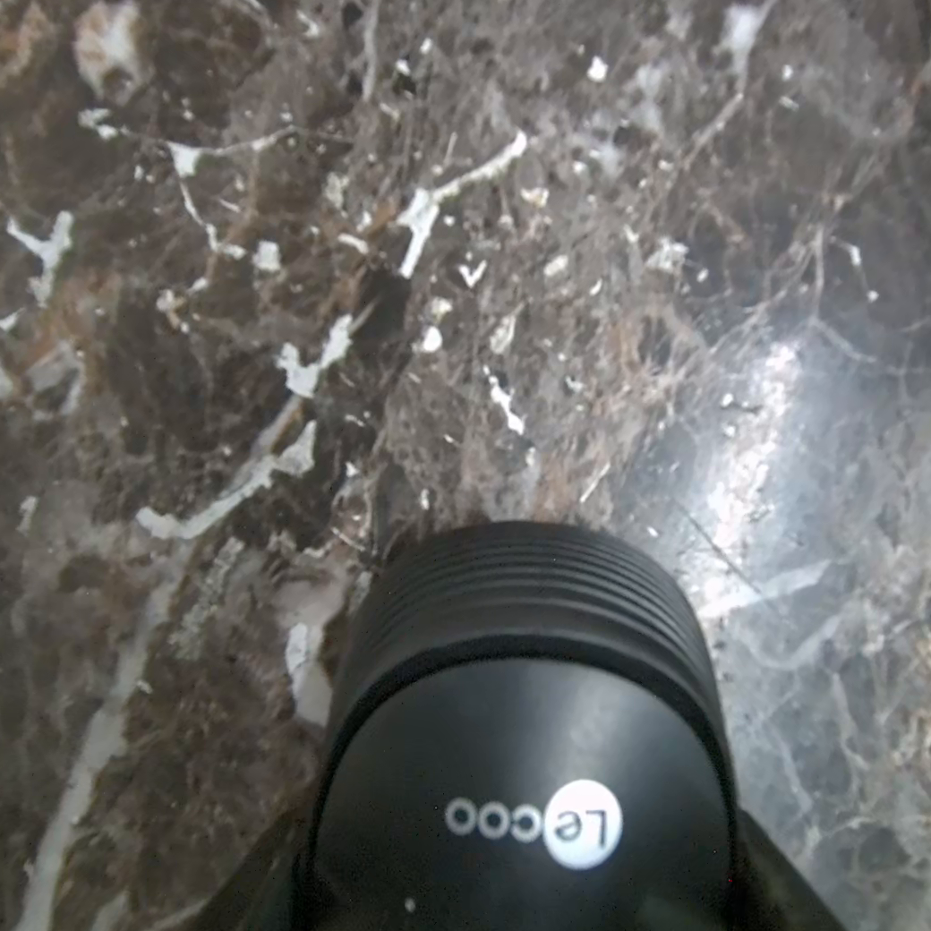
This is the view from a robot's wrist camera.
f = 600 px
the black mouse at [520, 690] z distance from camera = 7.1 cm
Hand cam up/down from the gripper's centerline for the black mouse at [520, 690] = up
